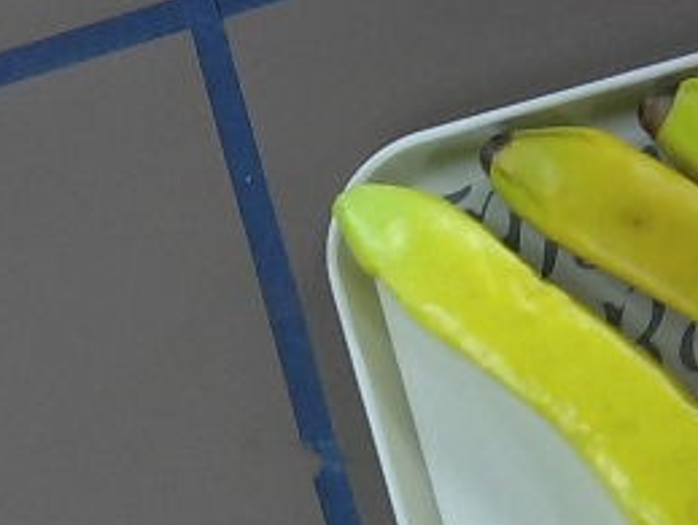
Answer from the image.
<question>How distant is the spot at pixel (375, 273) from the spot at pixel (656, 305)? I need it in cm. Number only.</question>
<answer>8.2</answer>
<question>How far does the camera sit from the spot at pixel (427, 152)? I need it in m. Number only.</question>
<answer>0.353</answer>
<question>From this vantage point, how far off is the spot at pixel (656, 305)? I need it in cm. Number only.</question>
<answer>35.3</answer>
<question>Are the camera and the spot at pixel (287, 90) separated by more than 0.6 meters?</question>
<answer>No</answer>
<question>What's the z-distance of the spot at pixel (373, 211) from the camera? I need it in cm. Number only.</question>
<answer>33.3</answer>
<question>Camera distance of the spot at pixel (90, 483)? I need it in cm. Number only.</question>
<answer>36.6</answer>
